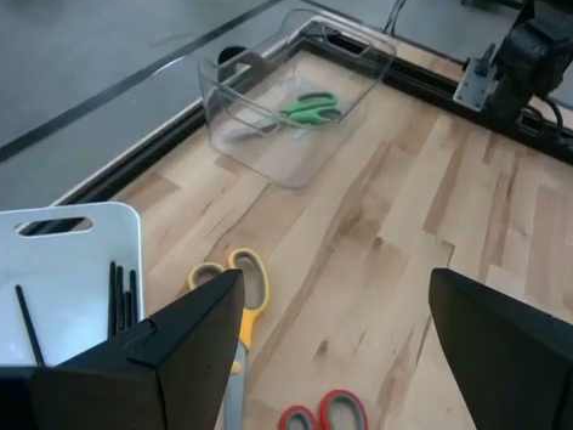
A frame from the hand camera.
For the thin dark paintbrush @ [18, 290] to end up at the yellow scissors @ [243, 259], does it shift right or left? right
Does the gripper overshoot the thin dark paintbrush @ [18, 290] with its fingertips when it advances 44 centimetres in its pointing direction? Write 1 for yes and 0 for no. 1
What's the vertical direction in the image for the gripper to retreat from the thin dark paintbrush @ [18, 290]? up
